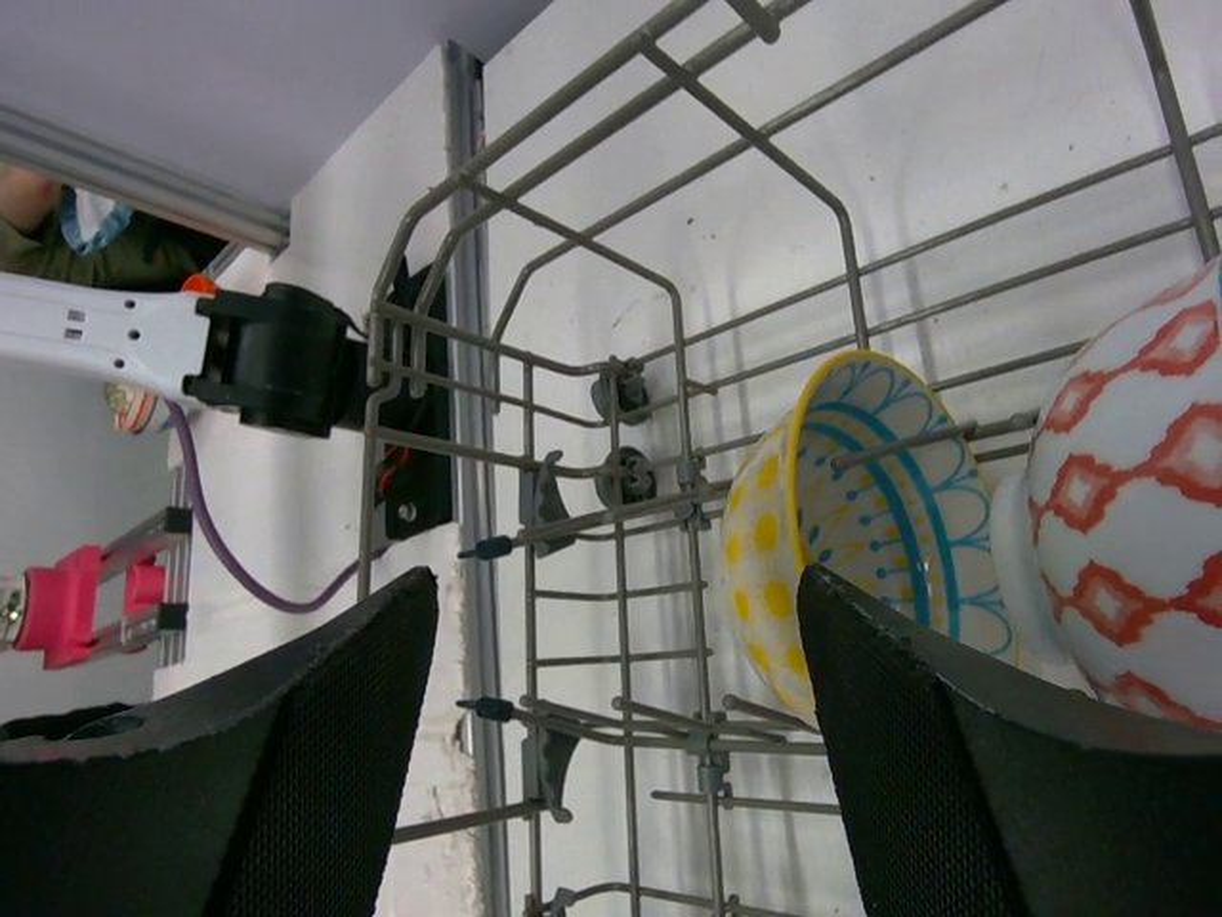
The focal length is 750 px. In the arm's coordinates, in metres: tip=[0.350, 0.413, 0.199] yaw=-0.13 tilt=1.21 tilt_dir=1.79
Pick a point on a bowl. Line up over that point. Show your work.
Bowl: at (898, 524)
Spot straight below the gripper: (747, 572)
Offset right in the picture: about 0.000 m
Offset up in the picture: about 0.020 m
Picture right, in the arm's axes = (cos(yaw), sin(yaw)) = (cos(-0.13), sin(-0.13)) = (0.992, -0.130)
Picture up, in the arm's axes = (-sin(yaw), cos(yaw)) = (0.130, 0.992)
Move = offset right * picture right + offset up * picture up = 0.000 * (0.992, -0.130) + 0.020 * (0.130, 0.992) = (0.003, 0.020) m
New position = tip + move = (0.350, 0.413) + (0.003, 0.020) = (0.353, 0.433) m
Length of the move = sqrt(0.003^2 + 0.020^2) = 0.02022 m
Lined up before the move (within 0.02 m)? 0.02022 >= 0.02, so no
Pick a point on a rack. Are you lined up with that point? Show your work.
Rack: at (676, 501)
Spot straight below the gripper: (747, 572)
Offset right in the picture: about -0.097 m
Offset up in the picture: about 0.039 m
Picture right, in the arm's axes = (cos(yaw), sin(yaw)) = (cos(-0.13), sin(-0.13)) = (0.992, -0.130)
Picture up, in the arm's axes = (-sin(yaw), cos(yaw)) = (0.130, 0.992)
Move = offset right * picture right + offset up * picture up = -0.097 * (0.992, -0.130) + 0.039 * (0.130, 0.992) = (-0.091, 0.051) m
New position = tip + move = (0.350, 0.413) + (-0.091, 0.051) = (0.259, 0.464) m
Length of the move = sqrt((-0.091)^2 + 0.051^2) = 0.104 m
Lined up (within 0.02 m)? 0.104 >= 0.02, so no
